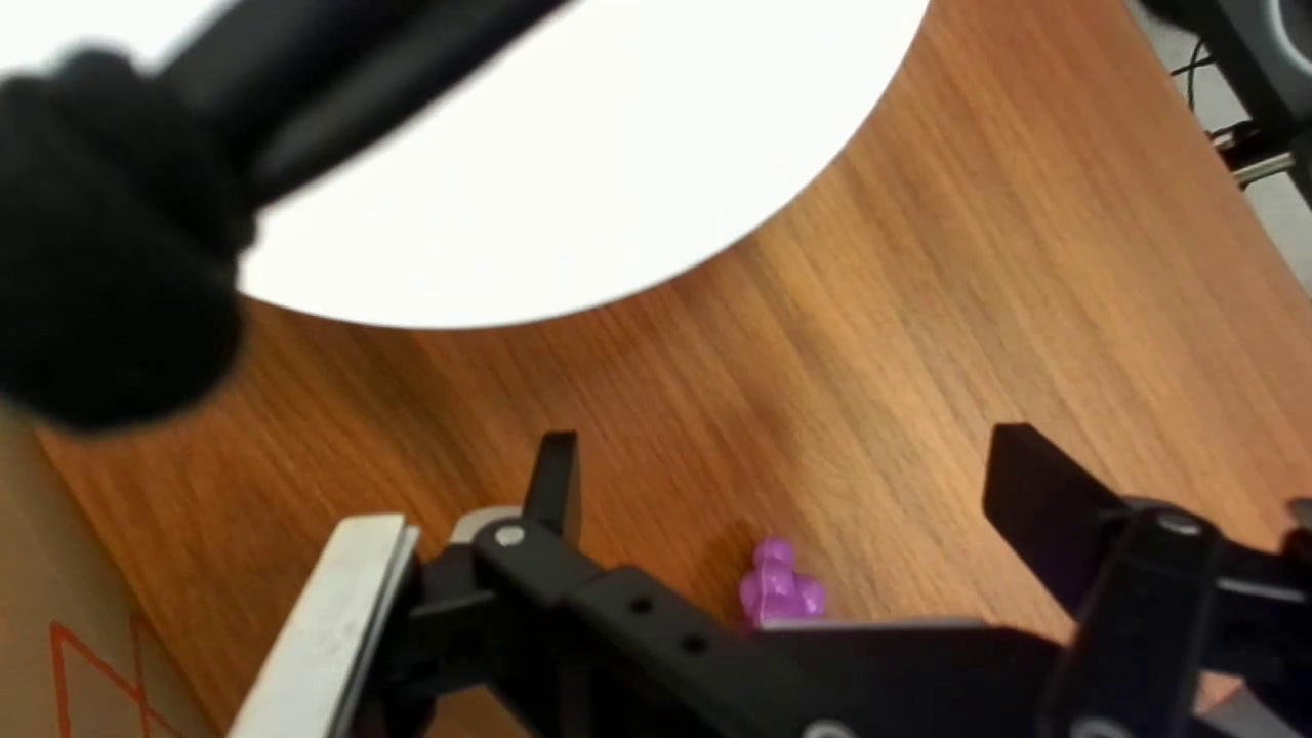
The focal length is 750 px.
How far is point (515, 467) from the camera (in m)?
0.213
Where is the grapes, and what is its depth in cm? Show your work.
Position in the image: (776, 586)
Endpoints: (740, 585), (810, 577)
Span in the image = sqrt((810 - 740)^2 + (585 - 577)^2) = 70 px
Actual span ≈ 1.9 cm
Depth = focal length * actual span / span in the image = 750 * 1.9 / 70 = 20.4 cm
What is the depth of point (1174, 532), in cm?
11.3
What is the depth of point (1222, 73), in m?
0.307
